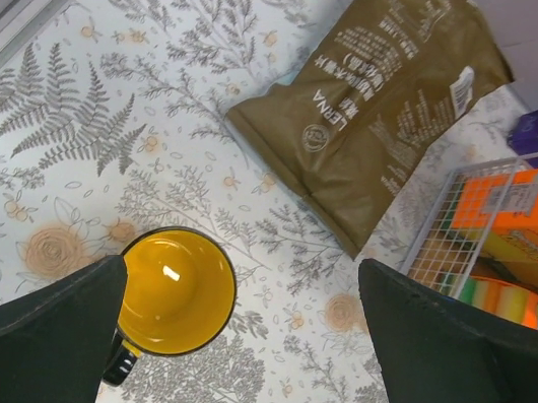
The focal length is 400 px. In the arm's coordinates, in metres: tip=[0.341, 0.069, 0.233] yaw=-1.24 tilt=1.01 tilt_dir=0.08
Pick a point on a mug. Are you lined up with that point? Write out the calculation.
Mug: pixel (182, 284)
Spot straight below the gripper: (155, 256)
Gap right in the image ~ 0.023 m
Gap up in the image ~ -0.025 m
Image right, in the arm's axes = (cos(yaw), sin(yaw)) = (cos(-1.24), sin(-1.24)) = (0.325, -0.946)
Image up, in the arm's axes = (-sin(yaw), cos(yaw)) = (0.946, 0.325)
Move = gap right * image right + gap up * image up = 0.023 * (0.325, -0.946) + (-0.025) * (0.946, 0.325) = (-0.016, -0.030) m
Target = tip + move = (0.341, 0.069) + (-0.016, -0.030) = (0.325, 0.039) m
Distance to move = sqrt((-0.016)**2 + (-0.030)**2) = 0.034 m
Lined up (within 0.02 m)? 0.034 >= 0.02, so no
